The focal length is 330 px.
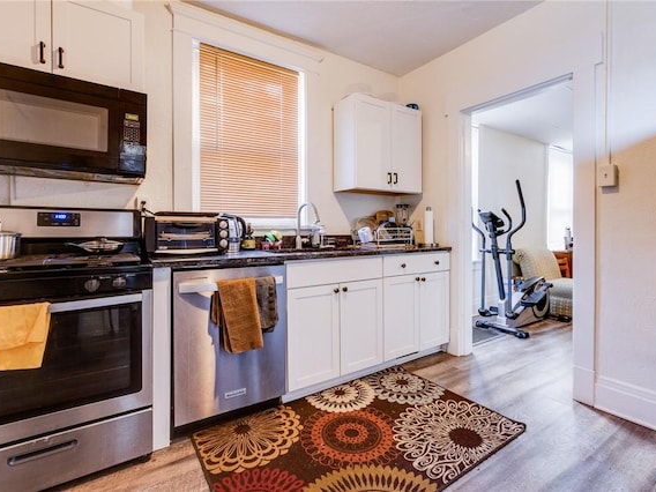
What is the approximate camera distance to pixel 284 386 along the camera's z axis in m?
2.07

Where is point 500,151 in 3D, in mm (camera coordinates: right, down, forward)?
(2543, -1384, 4745)

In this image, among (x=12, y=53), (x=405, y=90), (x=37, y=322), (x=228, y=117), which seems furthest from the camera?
(x=405, y=90)

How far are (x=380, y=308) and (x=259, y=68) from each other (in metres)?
2.13

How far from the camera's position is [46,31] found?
168cm

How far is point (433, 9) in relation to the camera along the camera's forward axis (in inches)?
92.7

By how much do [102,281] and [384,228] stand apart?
2069mm

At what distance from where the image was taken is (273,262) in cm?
199

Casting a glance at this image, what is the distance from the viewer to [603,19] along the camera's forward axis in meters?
1.94

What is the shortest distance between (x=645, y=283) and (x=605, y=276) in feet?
0.60

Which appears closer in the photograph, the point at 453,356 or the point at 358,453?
the point at 358,453

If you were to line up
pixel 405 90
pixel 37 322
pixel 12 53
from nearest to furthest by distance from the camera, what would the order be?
pixel 37 322 → pixel 12 53 → pixel 405 90

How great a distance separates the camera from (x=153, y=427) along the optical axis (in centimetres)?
167

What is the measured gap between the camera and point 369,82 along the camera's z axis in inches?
127

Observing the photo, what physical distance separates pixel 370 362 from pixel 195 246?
1460mm

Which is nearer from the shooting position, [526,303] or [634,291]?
[634,291]

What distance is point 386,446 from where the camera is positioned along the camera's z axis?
1676 millimetres

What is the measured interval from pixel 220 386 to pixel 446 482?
47.9 inches

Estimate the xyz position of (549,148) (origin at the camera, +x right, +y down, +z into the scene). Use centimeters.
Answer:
(383, -169, 555)

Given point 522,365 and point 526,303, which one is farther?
point 526,303

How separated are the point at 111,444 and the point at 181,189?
150cm

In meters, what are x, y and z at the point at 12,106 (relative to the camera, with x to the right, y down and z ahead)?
(-1.46, -0.64, 1.58)

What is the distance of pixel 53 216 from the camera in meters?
1.85
